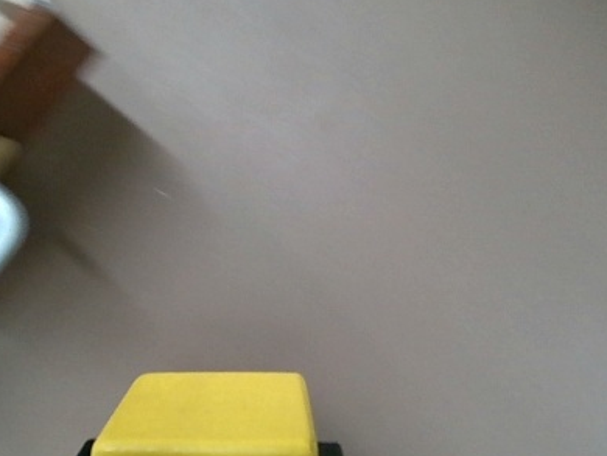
Operator: Determine whether the spot at (181, 131) is located at a distance greater than 7 inches from the camera.
Robot: yes
Operator: Could you estimate how far the spot at (308, 114) is from the camera (inches)?
Robot: approximately 16.5 inches
Operator: Let me check the distance from the spot at (308, 114) to the spot at (410, 77). Answer in inches.
Robot: approximately 2.9 inches
Operator: How distant is the spot at (164, 123) from the spot at (52, 206) (inches)?
Robot: approximately 3.9 inches
Operator: Let me know the depth of the spot at (410, 77). Answer in inches.
Robot: approximately 16.5 inches
Operator: I'd like the distance from the camera to the spot at (551, 77). Answer in inches.
Robot: approximately 16.6 inches
Operator: What distance separates the spot at (164, 123) from the camera (inches)?
Robot: approximately 16.3 inches
